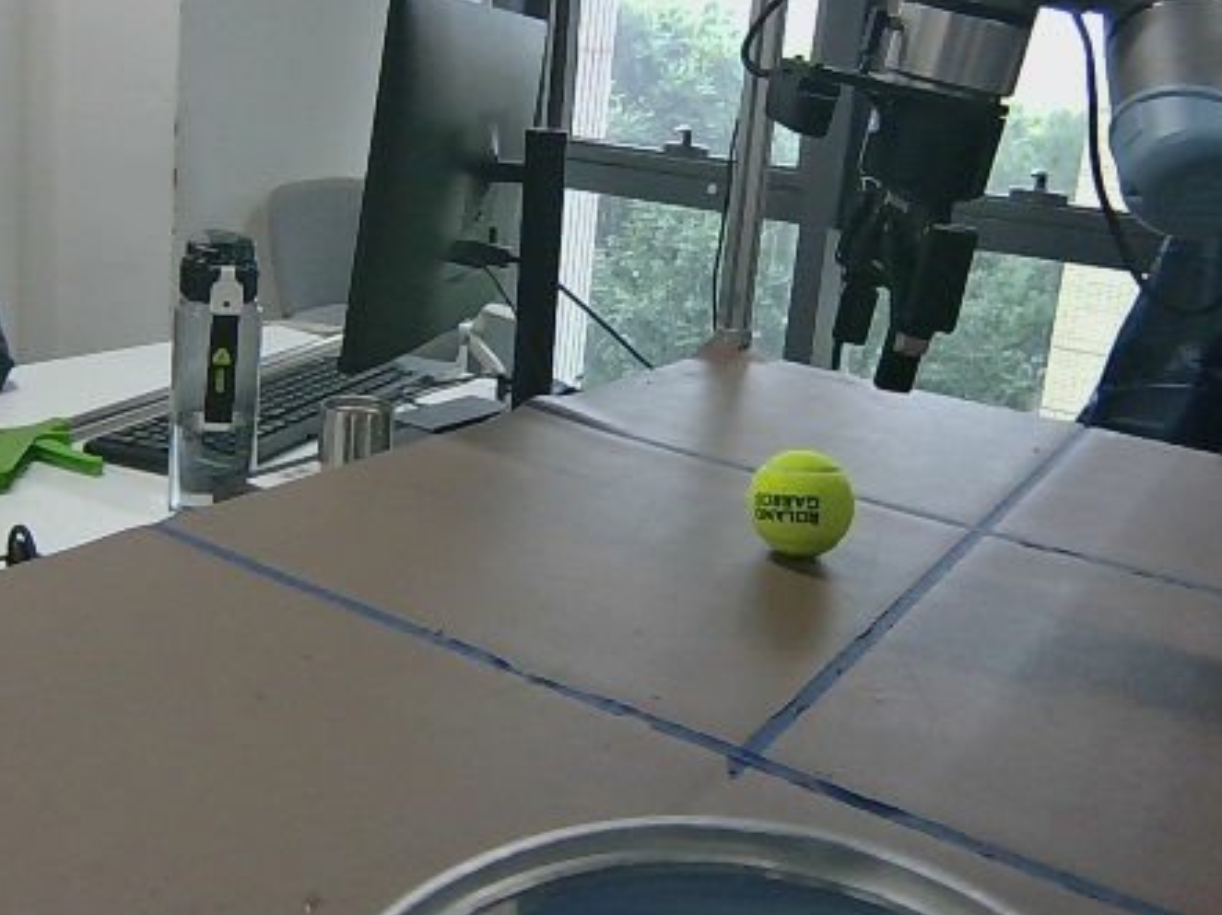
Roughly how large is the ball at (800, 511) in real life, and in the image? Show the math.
Physical span ≈ 6.6 cm
Edges: (800, 451), (800, 557)
Span in pixels = 557 - 451 = 106 px
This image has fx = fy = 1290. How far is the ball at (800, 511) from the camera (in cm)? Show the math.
Depth = focal length * physical span / span in pixels = 1290 * 6.6 / 106 = 80.3 cm
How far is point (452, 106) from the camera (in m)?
1.144
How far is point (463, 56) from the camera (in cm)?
114.5
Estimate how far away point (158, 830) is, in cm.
48.1
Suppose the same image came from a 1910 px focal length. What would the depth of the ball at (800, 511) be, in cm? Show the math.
Depth = focal length * physical span / span in pixels = 1910 * 6.6 / 106 = 118.9 cm
